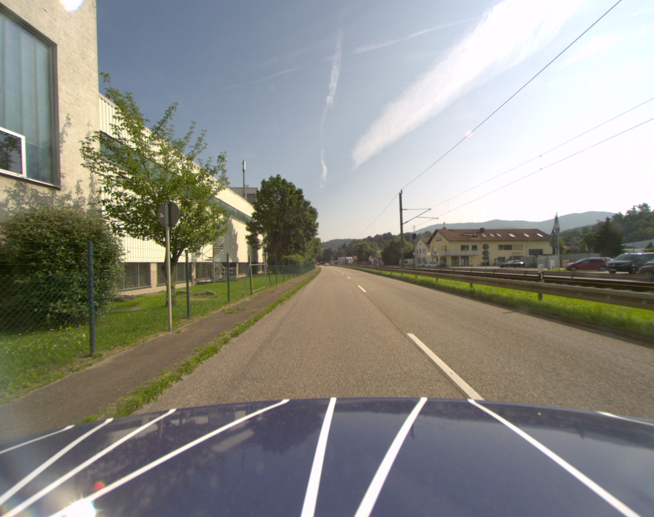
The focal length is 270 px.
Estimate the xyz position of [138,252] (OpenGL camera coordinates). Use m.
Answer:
(-10.83, 0.31, -15.74)

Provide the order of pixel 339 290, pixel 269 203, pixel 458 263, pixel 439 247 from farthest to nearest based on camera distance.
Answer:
pixel 439 247 > pixel 458 263 > pixel 269 203 > pixel 339 290

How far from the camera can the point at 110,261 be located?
254 inches

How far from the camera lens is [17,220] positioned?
5.72 meters

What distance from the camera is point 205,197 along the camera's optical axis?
326 inches

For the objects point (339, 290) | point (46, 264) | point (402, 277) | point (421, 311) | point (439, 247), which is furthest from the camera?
point (439, 247)

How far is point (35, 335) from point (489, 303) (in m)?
12.4

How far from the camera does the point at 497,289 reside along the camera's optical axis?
9.50 meters

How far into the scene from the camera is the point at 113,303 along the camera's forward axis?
21.9ft

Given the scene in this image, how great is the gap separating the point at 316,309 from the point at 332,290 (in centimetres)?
629

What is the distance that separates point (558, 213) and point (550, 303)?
31.1 meters

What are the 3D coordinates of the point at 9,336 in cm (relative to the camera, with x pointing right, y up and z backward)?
(-726, -180, -631)

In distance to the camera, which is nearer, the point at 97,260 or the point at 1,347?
the point at 1,347

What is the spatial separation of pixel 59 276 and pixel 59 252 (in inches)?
20.0

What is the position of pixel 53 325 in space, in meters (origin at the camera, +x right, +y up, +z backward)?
(-5.86, -1.43, -5.89)

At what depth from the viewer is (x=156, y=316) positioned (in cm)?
793

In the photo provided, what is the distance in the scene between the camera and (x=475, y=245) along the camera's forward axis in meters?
68.2

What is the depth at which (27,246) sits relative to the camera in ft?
18.1

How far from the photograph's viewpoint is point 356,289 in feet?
52.7

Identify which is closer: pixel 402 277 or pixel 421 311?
pixel 421 311

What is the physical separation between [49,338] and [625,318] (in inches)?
515

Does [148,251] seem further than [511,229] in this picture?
No

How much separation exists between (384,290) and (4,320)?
13.9 meters
